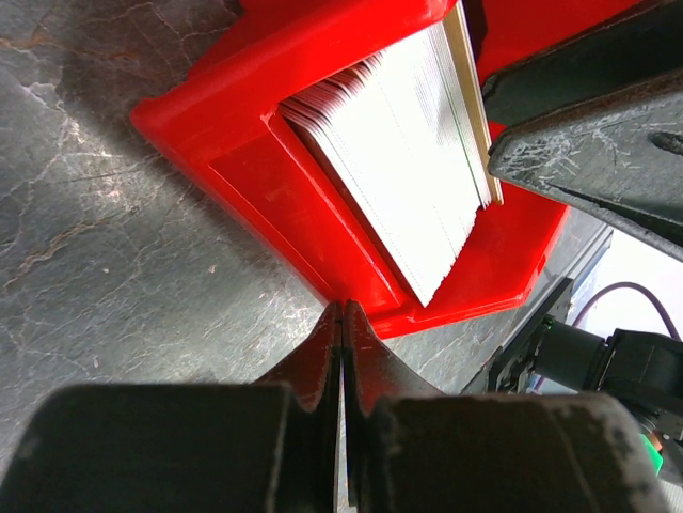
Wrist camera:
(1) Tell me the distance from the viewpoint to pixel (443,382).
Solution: About 32.4 cm.
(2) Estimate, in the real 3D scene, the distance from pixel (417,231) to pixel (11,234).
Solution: About 10.9 cm.
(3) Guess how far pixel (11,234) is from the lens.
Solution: About 10.0 cm.
